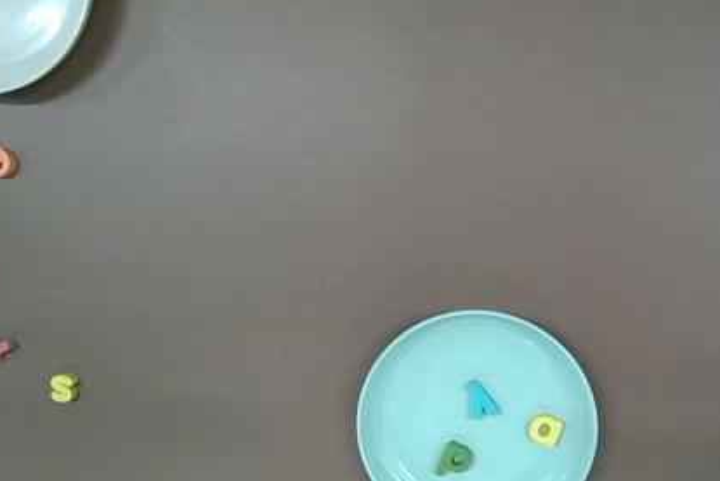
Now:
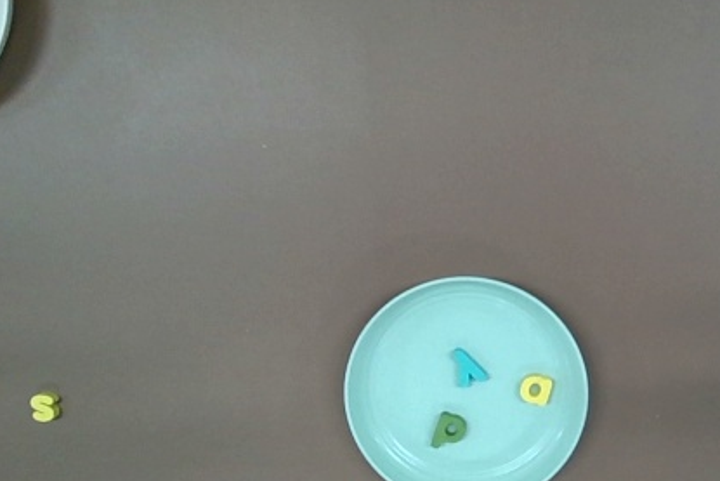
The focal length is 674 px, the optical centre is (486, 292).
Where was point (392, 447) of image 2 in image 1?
[397, 469]
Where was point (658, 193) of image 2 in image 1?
[688, 252]
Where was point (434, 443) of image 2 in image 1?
[439, 471]
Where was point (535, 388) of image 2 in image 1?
[544, 428]
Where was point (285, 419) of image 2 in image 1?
[295, 429]
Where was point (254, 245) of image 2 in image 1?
[288, 256]
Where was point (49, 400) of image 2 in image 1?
[69, 381]
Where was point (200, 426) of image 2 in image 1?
[211, 425]
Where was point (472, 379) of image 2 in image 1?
[484, 412]
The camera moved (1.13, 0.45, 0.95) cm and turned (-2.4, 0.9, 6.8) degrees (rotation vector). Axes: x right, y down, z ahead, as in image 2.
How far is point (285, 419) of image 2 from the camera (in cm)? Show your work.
Match in image 1: (295, 429)
Lens distortion: small
With the camera's turn undone = (295, 429) rotated by (2.4, -0.9, -6.8) degrees = (301, 423)
Disparity in x = 301 - 285 = 16 px
Pixels from centre = 301 - 486 = -185 px
Depth = (focal length * move right - pixels from centre * move ahead) / disparity = (674 * 1.13 - (-185) * 0.95) / 16 = (761.62 - (-175.75)) / 16 = 937.37 / 16 = 58.6 cm
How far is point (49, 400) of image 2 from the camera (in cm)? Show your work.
Match in image 1: (69, 381)
Lens distortion: small
With the camera's turn undone = (69, 381) rotated by (2.4, -0.9, -6.8) degrees = (69, 403)
Disparity in x = 69 - 49 = 20 px
Pixels from centre = 69 - 486 = -417 px
Depth = (focal length * move right - pixels from centre * move ahead) / disparity = (674 * 1.13 - (-417) * 0.95) / 20 = (761.62 - (-396.15)) / 20 = 1157.77 / 20 = 57.9 cm
